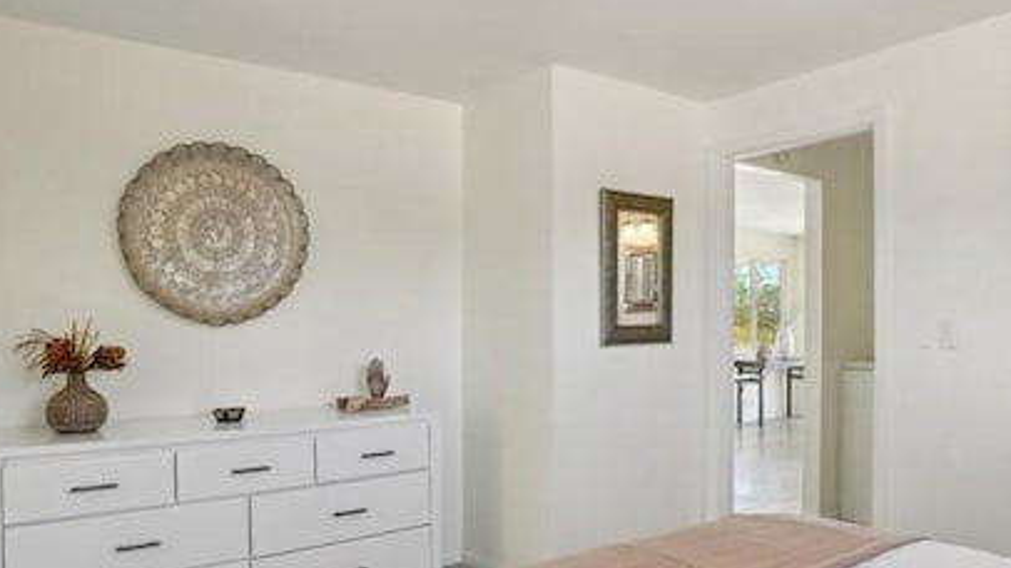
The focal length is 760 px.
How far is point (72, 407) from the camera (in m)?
2.637
